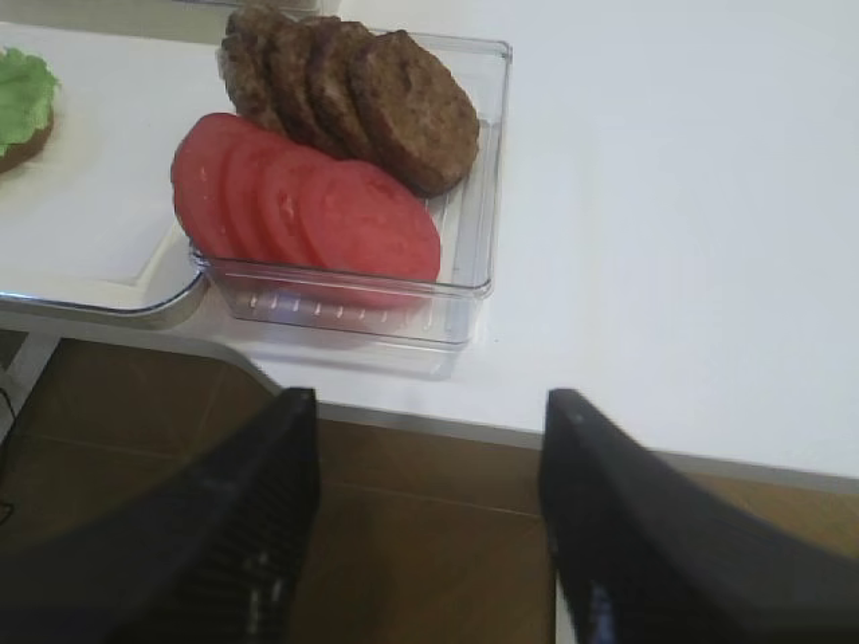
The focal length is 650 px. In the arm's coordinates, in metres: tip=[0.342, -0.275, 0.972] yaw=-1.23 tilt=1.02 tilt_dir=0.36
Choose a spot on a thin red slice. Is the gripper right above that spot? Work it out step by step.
Thin red slice: at (201, 154)
Spot straight below the gripper: (437, 614)
Gap right in the picture ≈ -0.102 m
Gap up in the picture ≈ 0.172 m
Picture right, in the arm's axes = (cos(yaw), sin(yaw)) = (cos(-1.23), sin(-1.23)) = (0.334, -0.942)
Picture up, in the arm's axes = (-sin(yaw), cos(yaw)) = (0.942, 0.334)
Move = gap right × picture right + gap up × picture up = -0.102 × (0.334, -0.942) + 0.172 × (0.942, 0.334) = (0.128, 0.154) m
Goal = tip + move = (0.342, -0.275) + (0.128, 0.154) = (0.470, -0.121) m
Distance to move = √(0.128² + 0.154²) = 0.200 m
Lined up (within 0.02 m)? 0.200 ≥ 0.02, so no
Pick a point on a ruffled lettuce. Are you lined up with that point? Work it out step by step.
Ruffled lettuce: at (28, 83)
Spot straight below the gripper: (437, 614)
Gap right in the picture ≈ -0.238 m
Gap up in the picture ≈ 0.278 m
Picture right, in the arm's axes = (cos(yaw), sin(yaw)) = (cos(-1.23), sin(-1.23)) = (0.334, -0.942)
Picture up, in the arm's axes = (-sin(yaw), cos(yaw)) = (0.942, 0.334)
Move = gap right × picture right + gap up × picture up = -0.238 × (0.334, -0.942) + 0.278 × (0.942, 0.334) = (0.182, 0.317) m
Goal = tip + move = (0.342, -0.275) + (0.182, 0.317) = (0.524, 0.042) m
Distance to move = √(0.182² + 0.317²) = 0.366 m
Lined up (within 0.02 m)? 0.366 ≥ 0.02, so no
